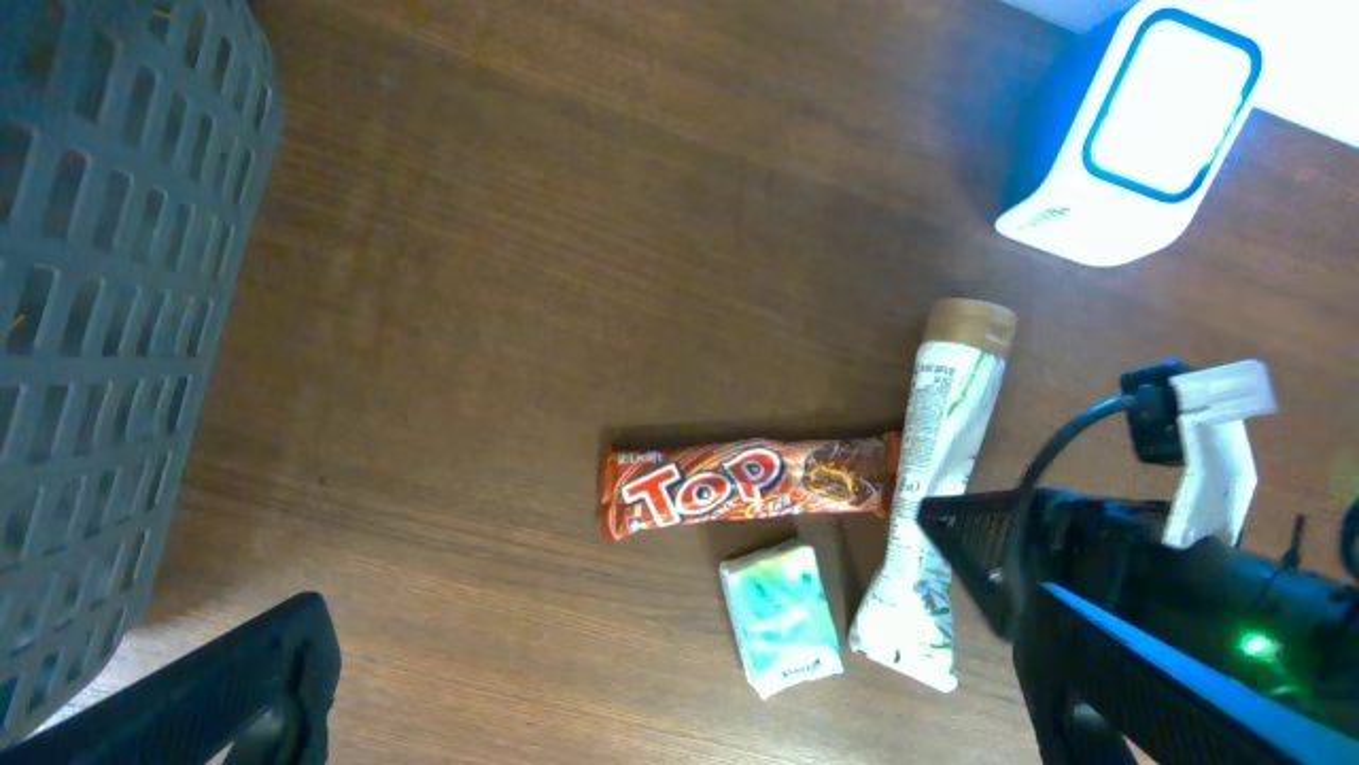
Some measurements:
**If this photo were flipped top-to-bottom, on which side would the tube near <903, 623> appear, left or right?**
Right.

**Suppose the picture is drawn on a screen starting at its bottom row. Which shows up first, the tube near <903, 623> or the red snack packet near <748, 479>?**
The tube.

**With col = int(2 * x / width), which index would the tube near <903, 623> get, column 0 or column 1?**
Column 1.

